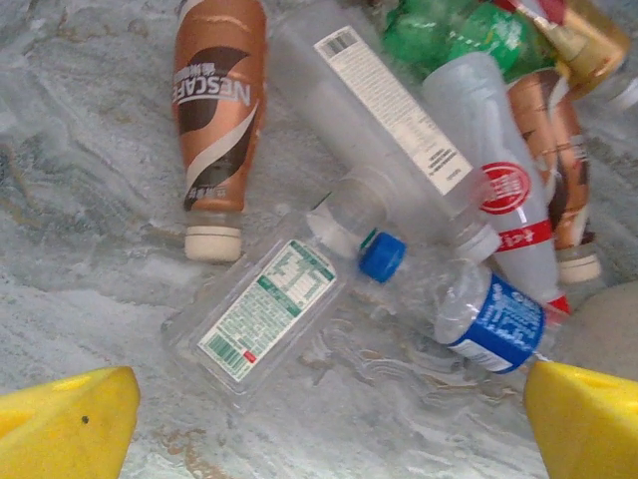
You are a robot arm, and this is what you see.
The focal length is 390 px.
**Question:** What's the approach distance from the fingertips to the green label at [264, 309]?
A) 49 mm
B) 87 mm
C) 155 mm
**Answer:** B

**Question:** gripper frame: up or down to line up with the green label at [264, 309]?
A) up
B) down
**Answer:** B

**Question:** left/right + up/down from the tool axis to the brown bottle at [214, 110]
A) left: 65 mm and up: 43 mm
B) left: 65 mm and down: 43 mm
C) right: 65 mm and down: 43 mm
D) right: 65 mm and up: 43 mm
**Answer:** A

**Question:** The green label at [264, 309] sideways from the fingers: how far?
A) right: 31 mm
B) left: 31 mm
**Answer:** B

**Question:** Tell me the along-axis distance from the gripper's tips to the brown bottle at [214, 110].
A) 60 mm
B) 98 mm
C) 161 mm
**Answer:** C

